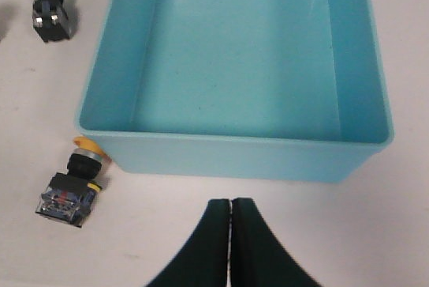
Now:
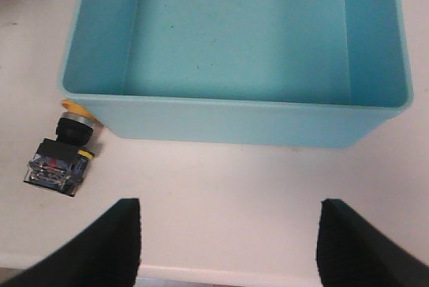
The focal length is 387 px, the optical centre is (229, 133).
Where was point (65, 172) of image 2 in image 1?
[74, 204]
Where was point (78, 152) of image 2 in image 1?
[87, 185]
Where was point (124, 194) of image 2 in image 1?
[129, 225]
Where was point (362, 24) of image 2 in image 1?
[348, 71]
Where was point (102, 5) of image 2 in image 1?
[116, 53]
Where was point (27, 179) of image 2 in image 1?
[38, 210]
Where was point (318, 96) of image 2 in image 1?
[311, 135]
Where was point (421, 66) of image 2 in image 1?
[404, 108]
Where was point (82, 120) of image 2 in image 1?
[92, 156]
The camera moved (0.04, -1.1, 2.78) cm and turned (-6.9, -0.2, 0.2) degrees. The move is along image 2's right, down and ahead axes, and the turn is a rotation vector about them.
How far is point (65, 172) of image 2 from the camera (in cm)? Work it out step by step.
In image 1: (74, 204)
Lens distortion: small
With the camera's turn undone = (74, 204) rotated by (6.9, 0.2, -0.2) degrees = (78, 157)
Shift in y = 157 - 172 = -15 px
Pixels from centre = 157 - 133 = 24 px
Depth = (focal length · move down - pixels from centre · move ahead) / shift = (387 · (-1.1) - 24 · 2.78) / (-15) = (-425.7 - 66.72) / (-15) = -492.42 / (-15) = 32.8 cm
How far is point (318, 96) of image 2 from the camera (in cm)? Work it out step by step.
In image 1: (311, 135)
Lens distortion: small
With the camera's turn undone = (311, 135) rotated by (6.9, 0.2, -0.2) degrees = (313, 88)
Shift in y = 88 - 96 = -8 px, too small to triangulate
Estimated depth ≈ 37.8 cm
